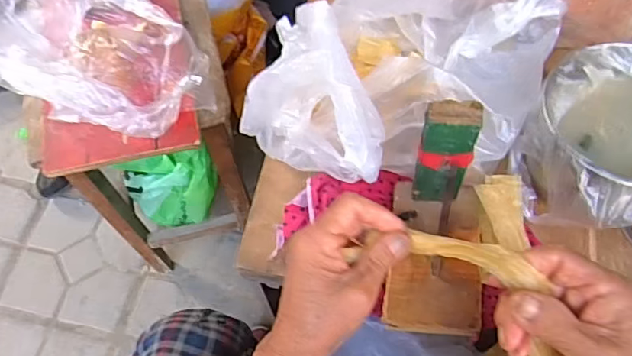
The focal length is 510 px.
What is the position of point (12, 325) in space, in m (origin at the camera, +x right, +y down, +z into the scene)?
(-0.548, 0.266, 0.905)

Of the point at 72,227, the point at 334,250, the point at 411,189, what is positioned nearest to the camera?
the point at 334,250

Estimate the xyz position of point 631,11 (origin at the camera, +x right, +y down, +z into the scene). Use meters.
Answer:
(0.315, -0.164, 0.527)

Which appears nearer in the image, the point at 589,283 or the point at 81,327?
the point at 589,283

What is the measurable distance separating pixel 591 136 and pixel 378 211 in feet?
0.704

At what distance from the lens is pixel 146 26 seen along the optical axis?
631 mm

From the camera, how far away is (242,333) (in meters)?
0.434

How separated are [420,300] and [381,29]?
0.290 m

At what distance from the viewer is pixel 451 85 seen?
0.426 m

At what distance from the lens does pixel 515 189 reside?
1.501 ft

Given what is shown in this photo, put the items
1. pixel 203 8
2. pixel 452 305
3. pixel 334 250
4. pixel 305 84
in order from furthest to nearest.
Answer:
1. pixel 203 8
2. pixel 452 305
3. pixel 305 84
4. pixel 334 250

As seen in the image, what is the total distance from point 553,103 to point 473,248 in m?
0.183

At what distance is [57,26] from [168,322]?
0.387 metres

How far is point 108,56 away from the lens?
1.736 feet

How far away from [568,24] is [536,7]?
153 millimetres

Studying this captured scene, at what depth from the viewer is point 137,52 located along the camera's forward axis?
1.779ft

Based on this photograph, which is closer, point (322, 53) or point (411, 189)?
point (322, 53)

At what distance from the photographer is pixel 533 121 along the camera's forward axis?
0.428 meters

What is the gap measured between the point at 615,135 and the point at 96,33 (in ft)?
1.651

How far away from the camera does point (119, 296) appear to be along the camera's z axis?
3.052 feet

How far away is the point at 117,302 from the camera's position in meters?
0.925

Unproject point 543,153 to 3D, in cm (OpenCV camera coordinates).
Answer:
(18.7, -1.9, 42.3)

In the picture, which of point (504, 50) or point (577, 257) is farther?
point (504, 50)
